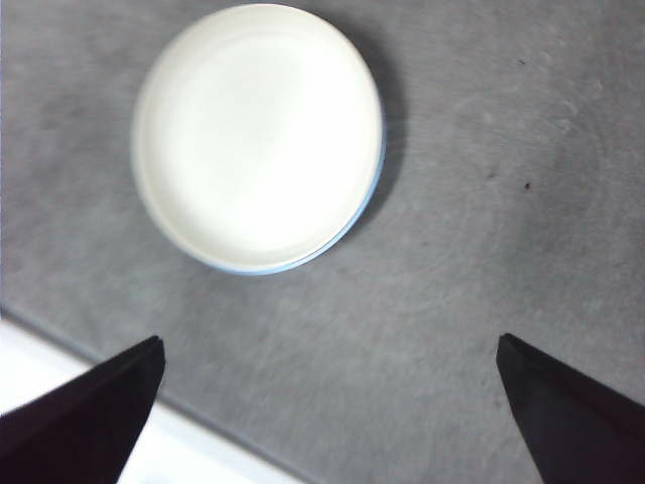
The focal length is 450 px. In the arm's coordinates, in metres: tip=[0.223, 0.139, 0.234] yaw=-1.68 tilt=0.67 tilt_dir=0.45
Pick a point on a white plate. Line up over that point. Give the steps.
White plate: pixel (257, 132)
Going straight down, the gripper lands at: (447, 335)
Offset right in the picture ≈ -0.144 m
Offset up in the picture ≈ 0.162 m
Picture right, in the arm's axes = (cos(yaw), sin(yaw)) = (cos(-1.68), sin(-1.68)) = (-0.109, -0.994)
Picture up, in the arm's axes = (-sin(yaw), cos(yaw)) = (0.994, -0.109)
Move = offset right × picture right + offset up × picture up = -0.144 × (-0.109, -0.994) + 0.162 × (0.994, -0.109) = (0.177, 0.125) m
Goal = tip + move = (0.223, 0.139) + (0.177, 0.125) = (0.400, 0.264) m
Length of the move = √(0.177² + 0.125²) = 0.217 m
Lined up before moving (within 0.02 m)? 0.217 ≥ 0.02, so no
